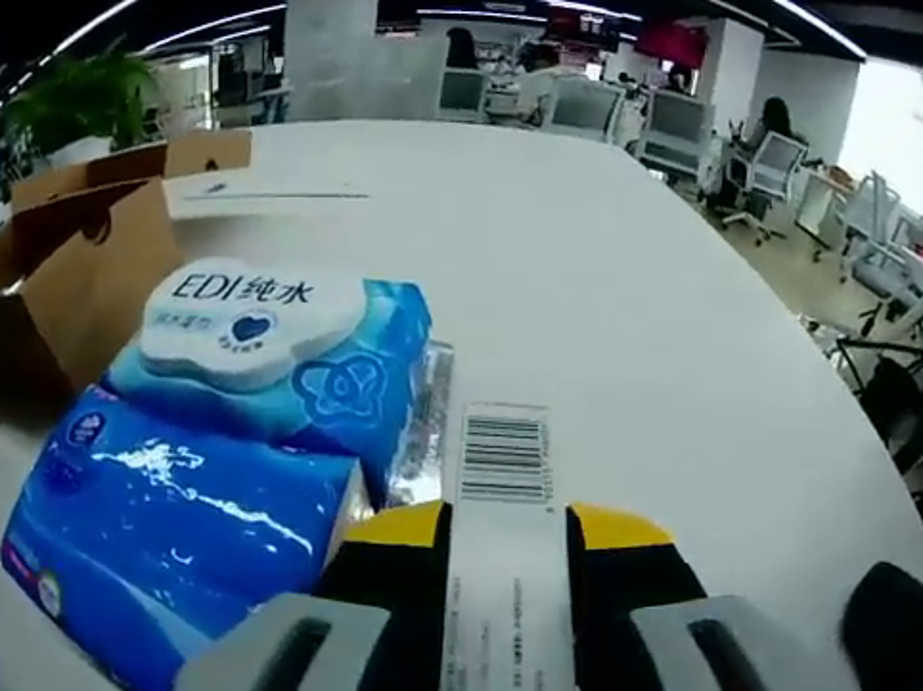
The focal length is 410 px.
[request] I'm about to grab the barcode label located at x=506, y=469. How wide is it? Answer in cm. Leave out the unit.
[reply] 4.0
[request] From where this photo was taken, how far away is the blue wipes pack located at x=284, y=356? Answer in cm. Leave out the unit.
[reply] 12.6
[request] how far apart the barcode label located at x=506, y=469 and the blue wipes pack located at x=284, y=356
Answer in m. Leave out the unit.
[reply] 0.108
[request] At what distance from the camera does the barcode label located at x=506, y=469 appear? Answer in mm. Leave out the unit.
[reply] 175
